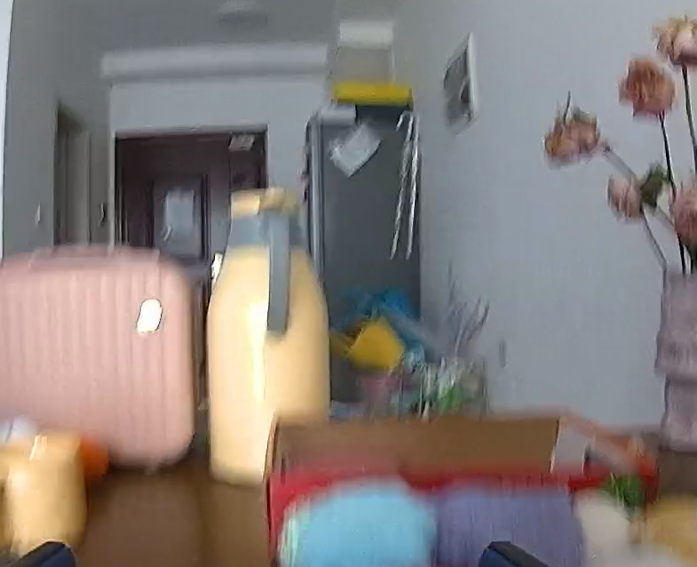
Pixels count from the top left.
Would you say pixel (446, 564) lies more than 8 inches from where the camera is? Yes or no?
yes
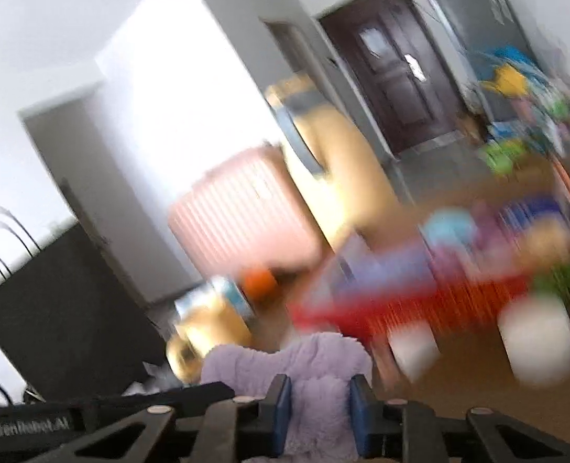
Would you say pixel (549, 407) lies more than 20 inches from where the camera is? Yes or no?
no
